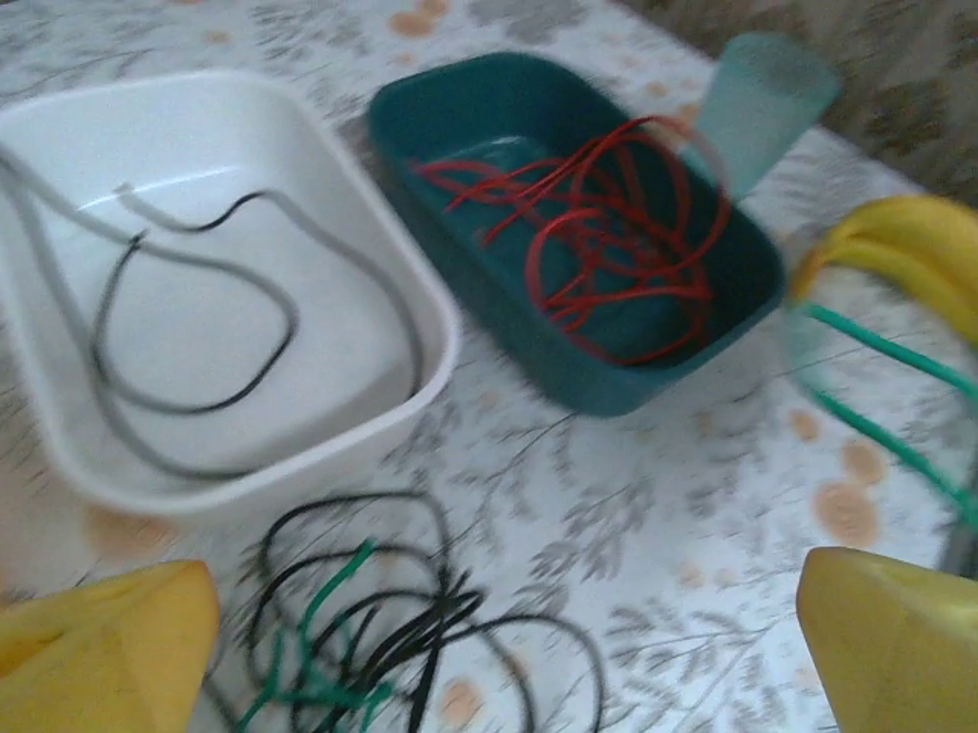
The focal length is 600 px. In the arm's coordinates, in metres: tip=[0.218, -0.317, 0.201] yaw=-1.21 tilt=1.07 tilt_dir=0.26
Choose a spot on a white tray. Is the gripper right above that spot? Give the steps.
White tray: at (436, 329)
Going straight down, the gripper lands at: (421, 702)
Gap right in the image ≈ -0.006 m (measured parallel to the ground, though from here the point appears right of the landing spot)
Gap up in the image ≈ 0.151 m
Image right, in the arm's axes = (cos(yaw), sin(yaw)) = (cos(-1.21), sin(-1.21)) = (0.353, -0.936)
Image up, in the arm's axes = (-sin(yaw), cos(yaw)) = (0.936, 0.353)
Move = gap right × image right + gap up × image up = -0.006 × (0.353, -0.936) + 0.151 × (0.936, 0.353) = (0.139, 0.059) m
Target = tip + move = (0.218, -0.317) + (0.139, 0.059) = (0.357, -0.258) m
Length of the move = √(0.139² + 0.059²) = 0.151 m
Lined up (within 0.02 m)? 0.151 ≥ 0.02, so no
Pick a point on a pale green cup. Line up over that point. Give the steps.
Pale green cup: at (772, 100)
Going straight down, the gripper lands at: (421, 702)
Gap right in the image ≈ 0.190 m
Gap up in the image ≈ 0.322 m
Image right, in the arm's axes = (cos(yaw), sin(yaw)) = (cos(-1.21), sin(-1.21)) = (0.353, -0.936)
Image up, in the arm's axes = (-sin(yaw), cos(yaw)) = (0.936, 0.353)
Move = gap right × image right + gap up × image up = 0.190 × (0.353, -0.936) + 0.322 × (0.936, 0.353) = (0.368, -0.064) m
Target = tip + move = (0.218, -0.317) + (0.368, -0.064) = (0.586, -0.381) m
Length of the move = √(0.368² + (-0.064)²) = 0.374 m
Lined up before moving (within 0.02 m)? 0.374 ≥ 0.02, so no
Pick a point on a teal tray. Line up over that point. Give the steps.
Teal tray: at (459, 184)
Going straight down, the gripper lands at: (421, 702)
Gap right in the image ≈ 0.005 m
Gap up in the image ≈ 0.311 m
Image right, in the arm's axes = (cos(yaw), sin(yaw)) = (cos(-1.21), sin(-1.21)) = (0.353, -0.936)
Image up, in the arm's axes = (-sin(yaw), cos(yaw)) = (0.936, 0.353)
Move = gap right × image right + gap up × image up = 0.005 × (0.353, -0.936) + 0.311 × (0.936, 0.353) = (0.293, 0.105) m
Target = tip + move = (0.218, -0.317) + (0.293, 0.105) = (0.511, -0.212) m
Length of the move = √(0.293² + 0.105²) = 0.311 m
Lined up before moving (within 0.02 m)? 0.311 ≥ 0.02, so no
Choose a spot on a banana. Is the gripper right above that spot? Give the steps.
Banana: at (902, 245)
Going straight down, the gripper lands at: (421, 702)
Gap right in the image ≈ 0.311 m
Gap up in the image ≈ 0.278 m
Image right, in the arm's axes = (cos(yaw), sin(yaw)) = (cos(-1.21), sin(-1.21)) = (0.353, -0.936)
Image up, in the arm's axes = (-sin(yaw), cos(yaw)) = (0.936, 0.353)
Move = gap right × image right + gap up × image up = 0.311 × (0.353, -0.936) + 0.278 × (0.936, 0.353) = (0.370, -0.193) m
Target = tip + move = (0.218, -0.317) + (0.370, -0.193) = (0.588, -0.510) m
Length of the move = √(0.370² + (-0.193)²) = 0.417 m
Lined up (within 0.02 m)? 0.417 ≥ 0.02, so no
